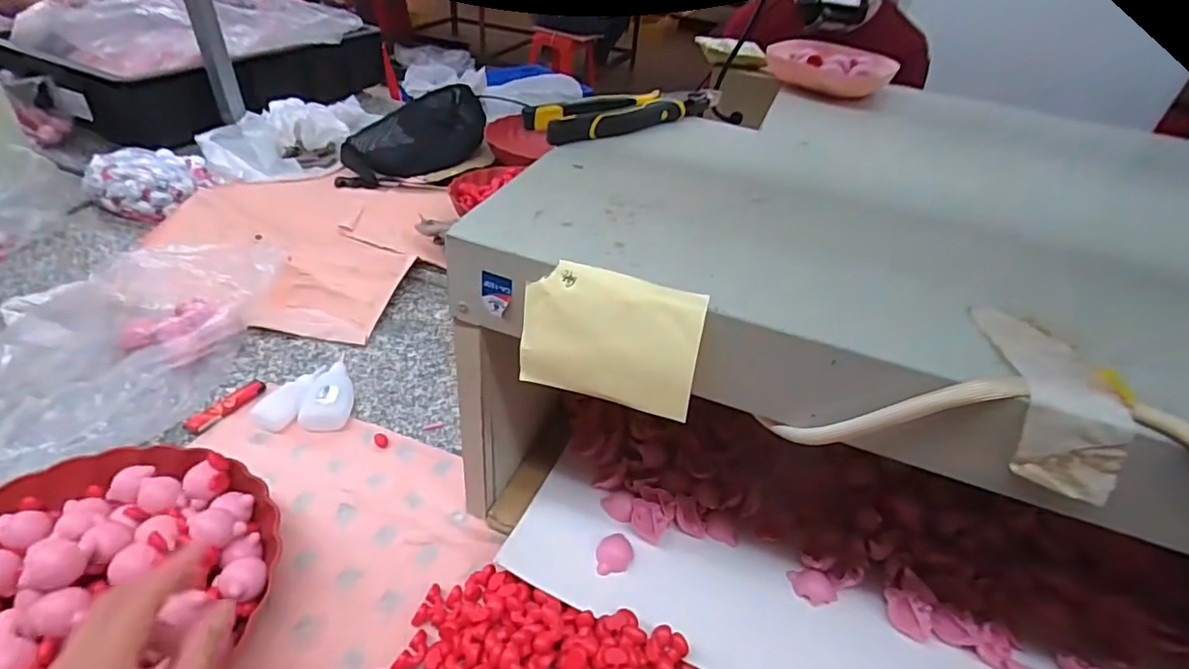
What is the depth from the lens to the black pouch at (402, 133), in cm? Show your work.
Edges: (342, 164), (486, 114)
Actual size across the view ≈ 28.3 cm
Apparent size = √((486 − 342)² + (164 − 114)²) = 152 px
Focal length ≈ 580 px
Depth = focal length × actual size ÷ apparent size = 580 × 28.3 ÷ 152 = 108.0 cm
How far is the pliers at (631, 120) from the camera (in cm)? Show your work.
Edges: (524, 128), (718, 97)
Actual size across the view ≈ 16.9 cm
Apparent size = √((718 − 524)² + (128 − 97)²) = 196 px
Depth = focal length × actual size ÷ apparent size = 580 × 16.9 ÷ 196 = 50.0 cm
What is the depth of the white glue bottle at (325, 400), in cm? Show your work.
Edges: (341, 360), (313, 431)
Actual size across the view ≈ 7.9 cm
Apparent size = √((341 − 313)² + (431 − 360)²) = 76 px
Depth = focal length × actual size ÷ apparent size = 580 × 7.9 ÷ 76 = 60.3 cm
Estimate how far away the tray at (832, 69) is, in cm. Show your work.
Edges: (765, 53), (889, 83)
Actual size across the view ≈ 15.0 cm
Apparent size = √((889 − 765)² + (83 − 53)²) = 128 px
Depth = focal length × actual size ÷ apparent size = 580 × 15.0 ÷ 128 = 68.0 cm
